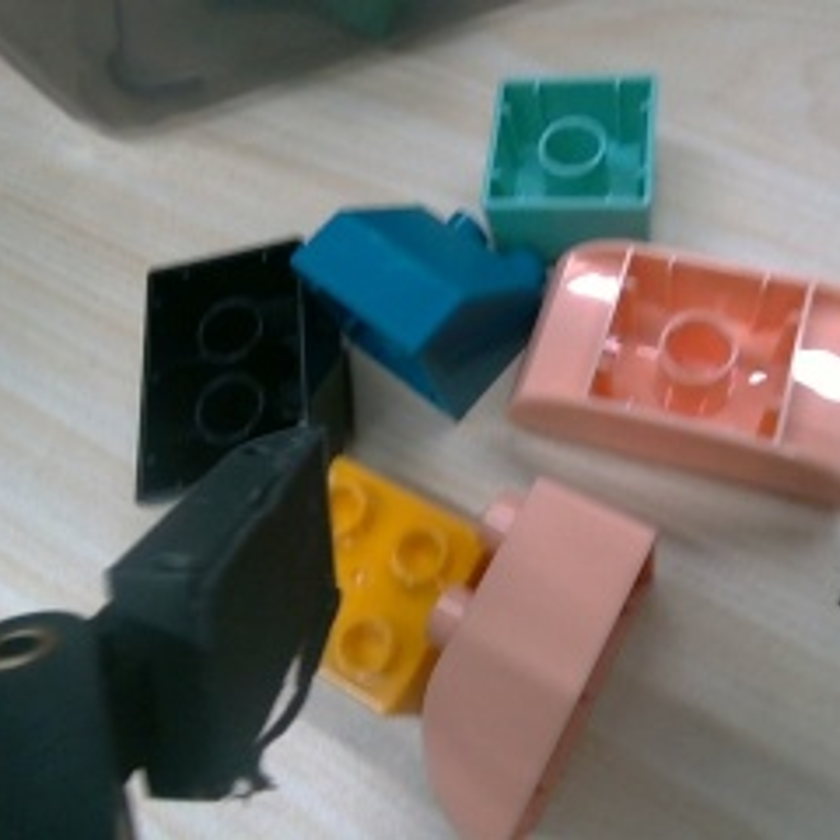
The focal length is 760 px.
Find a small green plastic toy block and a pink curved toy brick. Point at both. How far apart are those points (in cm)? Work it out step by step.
Small green plastic toy block: at (568, 183), depth ≈ 14.6 cm
Pink curved toy brick: at (705, 362), depth ≈ 13.3 cm
Difference in the image plane ≈ 4.2 cm
Depth difference = 14.6 − 13.3 = 1.3 cm
Straight-line distance = √(difference in the image plane² + depth difference²) = √(4.2² + 1.3²) = 4.4 cm
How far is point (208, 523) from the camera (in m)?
0.070
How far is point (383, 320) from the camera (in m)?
0.127
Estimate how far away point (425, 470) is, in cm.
15.0
